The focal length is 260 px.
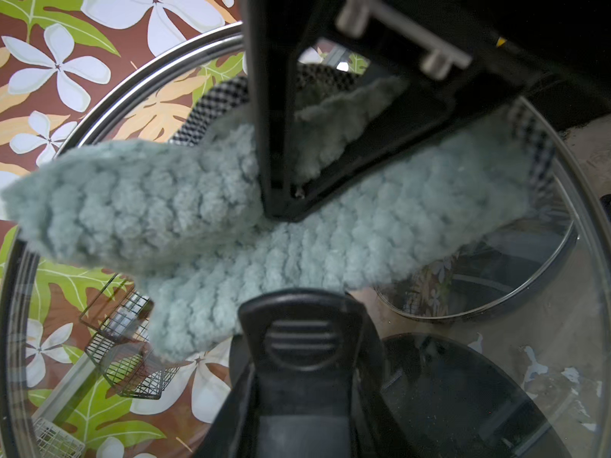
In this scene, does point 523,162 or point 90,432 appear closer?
point 523,162

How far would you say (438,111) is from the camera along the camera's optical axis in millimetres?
60

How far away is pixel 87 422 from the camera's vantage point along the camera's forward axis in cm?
46.6

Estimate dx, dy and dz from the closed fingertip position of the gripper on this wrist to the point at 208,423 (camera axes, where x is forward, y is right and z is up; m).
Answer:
(0.457, -0.206, -0.339)

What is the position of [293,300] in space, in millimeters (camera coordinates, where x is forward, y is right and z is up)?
(69, -3, -18)

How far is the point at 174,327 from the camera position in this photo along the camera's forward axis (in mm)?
79

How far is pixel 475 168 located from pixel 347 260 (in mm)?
42

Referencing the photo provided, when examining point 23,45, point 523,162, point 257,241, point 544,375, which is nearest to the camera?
point 523,162

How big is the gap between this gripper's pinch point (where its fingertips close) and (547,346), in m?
0.360

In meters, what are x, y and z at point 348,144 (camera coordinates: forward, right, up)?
(0.077, 0.013, 0.024)

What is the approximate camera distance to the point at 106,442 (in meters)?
0.478

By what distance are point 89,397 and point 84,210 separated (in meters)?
0.597

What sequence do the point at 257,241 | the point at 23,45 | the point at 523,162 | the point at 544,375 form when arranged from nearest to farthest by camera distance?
the point at 523,162 → the point at 257,241 → the point at 544,375 → the point at 23,45

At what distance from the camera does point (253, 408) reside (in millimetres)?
76

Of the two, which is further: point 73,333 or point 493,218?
point 73,333

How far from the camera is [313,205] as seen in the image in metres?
0.087

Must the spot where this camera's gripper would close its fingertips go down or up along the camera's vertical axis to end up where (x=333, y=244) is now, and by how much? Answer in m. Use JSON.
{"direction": "up", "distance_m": 0.044}

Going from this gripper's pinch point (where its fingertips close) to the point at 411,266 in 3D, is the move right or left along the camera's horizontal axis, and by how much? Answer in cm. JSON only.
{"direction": "right", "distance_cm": 3.2}

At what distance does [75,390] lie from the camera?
0.438 metres

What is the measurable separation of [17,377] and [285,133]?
0.626 feet

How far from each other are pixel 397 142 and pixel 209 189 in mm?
52

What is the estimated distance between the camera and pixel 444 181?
0.068 meters

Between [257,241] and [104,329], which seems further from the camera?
[104,329]

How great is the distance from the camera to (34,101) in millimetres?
444

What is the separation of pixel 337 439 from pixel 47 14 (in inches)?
28.96

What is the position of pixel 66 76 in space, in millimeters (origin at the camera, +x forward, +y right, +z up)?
(465, -437, 261)

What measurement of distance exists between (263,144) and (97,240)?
49mm
